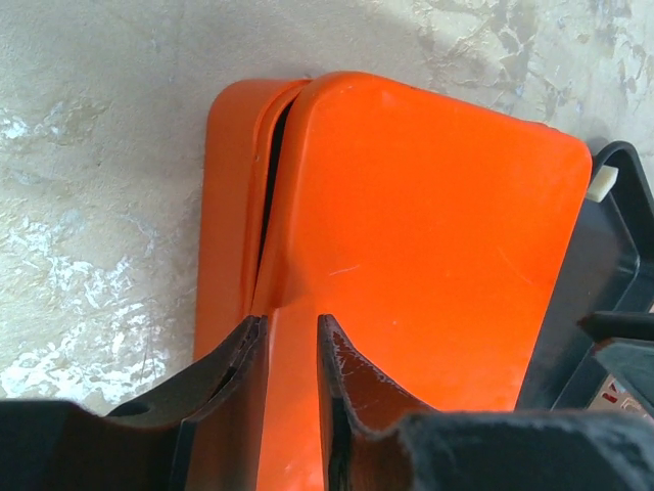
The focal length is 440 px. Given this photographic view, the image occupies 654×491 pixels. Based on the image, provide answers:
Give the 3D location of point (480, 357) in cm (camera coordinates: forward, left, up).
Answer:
(23.5, -8.2, -6.0)

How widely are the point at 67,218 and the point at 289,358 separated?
10.6 centimetres

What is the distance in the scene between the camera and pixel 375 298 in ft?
0.60

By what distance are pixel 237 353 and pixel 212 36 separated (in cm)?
14.1

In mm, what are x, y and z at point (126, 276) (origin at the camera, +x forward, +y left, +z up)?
(193, 90, -14)

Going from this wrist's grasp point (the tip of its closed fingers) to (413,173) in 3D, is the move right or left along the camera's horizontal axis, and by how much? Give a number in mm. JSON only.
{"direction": "right", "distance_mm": 46}

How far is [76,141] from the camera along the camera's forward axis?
16.7 centimetres

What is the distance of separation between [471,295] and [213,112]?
14.7cm

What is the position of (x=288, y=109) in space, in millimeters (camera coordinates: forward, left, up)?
(149, 13, 46)

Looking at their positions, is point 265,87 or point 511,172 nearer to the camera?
point 265,87

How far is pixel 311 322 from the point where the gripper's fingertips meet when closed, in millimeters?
21

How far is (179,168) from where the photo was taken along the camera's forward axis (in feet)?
0.63

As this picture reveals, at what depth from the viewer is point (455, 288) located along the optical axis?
0.21 m

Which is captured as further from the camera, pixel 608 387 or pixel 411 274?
pixel 608 387

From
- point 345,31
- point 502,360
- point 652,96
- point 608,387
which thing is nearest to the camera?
point 345,31

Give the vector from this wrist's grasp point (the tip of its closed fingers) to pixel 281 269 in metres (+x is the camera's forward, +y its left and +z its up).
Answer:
(0.007, 0.004, 0.018)

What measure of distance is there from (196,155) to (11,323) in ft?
0.34

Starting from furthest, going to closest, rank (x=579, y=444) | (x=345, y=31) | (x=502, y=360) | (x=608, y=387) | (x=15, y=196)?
(x=608, y=387) → (x=502, y=360) → (x=345, y=31) → (x=15, y=196) → (x=579, y=444)

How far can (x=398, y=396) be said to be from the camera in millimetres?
80

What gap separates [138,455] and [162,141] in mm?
164

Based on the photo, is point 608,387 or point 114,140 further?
point 608,387

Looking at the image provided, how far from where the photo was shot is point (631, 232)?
44.3 centimetres

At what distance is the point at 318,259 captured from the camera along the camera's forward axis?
0.16 meters

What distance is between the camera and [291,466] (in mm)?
183

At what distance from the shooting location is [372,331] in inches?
7.42

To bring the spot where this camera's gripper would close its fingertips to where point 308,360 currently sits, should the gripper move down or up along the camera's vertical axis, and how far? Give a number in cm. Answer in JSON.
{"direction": "down", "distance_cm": 1.9}

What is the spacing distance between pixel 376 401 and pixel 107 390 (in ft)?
0.57
